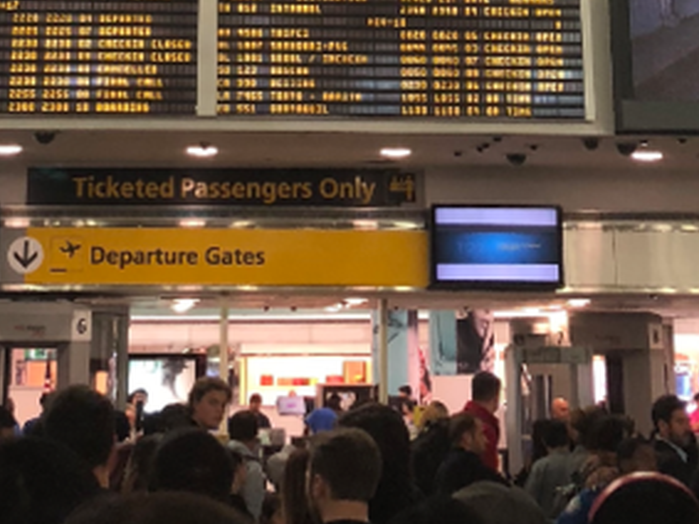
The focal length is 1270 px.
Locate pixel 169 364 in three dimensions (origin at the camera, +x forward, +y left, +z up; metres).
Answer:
(12.91, 1.84, -1.04)

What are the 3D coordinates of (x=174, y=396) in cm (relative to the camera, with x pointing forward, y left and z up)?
(1276, 177, -135)

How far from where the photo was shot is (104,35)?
8508mm

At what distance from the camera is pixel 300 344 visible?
48.2 feet

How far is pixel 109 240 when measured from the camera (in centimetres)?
1011

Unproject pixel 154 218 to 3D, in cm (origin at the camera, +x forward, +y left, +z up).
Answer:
(1020, 158, 35)

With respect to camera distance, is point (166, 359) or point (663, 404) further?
point (166, 359)

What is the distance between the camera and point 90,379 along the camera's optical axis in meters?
10.5

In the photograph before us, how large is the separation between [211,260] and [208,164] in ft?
2.60

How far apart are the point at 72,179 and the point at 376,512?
653cm

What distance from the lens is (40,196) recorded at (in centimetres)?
1020

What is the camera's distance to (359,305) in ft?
38.3

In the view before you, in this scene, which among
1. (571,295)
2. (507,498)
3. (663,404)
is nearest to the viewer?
(507,498)

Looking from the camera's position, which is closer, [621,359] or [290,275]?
[290,275]

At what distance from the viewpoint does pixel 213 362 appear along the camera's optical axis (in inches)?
514

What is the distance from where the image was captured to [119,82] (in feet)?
27.8

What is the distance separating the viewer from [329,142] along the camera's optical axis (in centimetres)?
940

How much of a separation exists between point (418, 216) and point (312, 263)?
37.4 inches

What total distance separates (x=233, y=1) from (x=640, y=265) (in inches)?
171

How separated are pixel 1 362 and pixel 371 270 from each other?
320 cm

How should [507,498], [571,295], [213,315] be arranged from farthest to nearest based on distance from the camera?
[213,315] > [571,295] > [507,498]

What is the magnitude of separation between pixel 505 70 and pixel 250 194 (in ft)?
8.15

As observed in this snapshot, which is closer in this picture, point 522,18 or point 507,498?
point 507,498
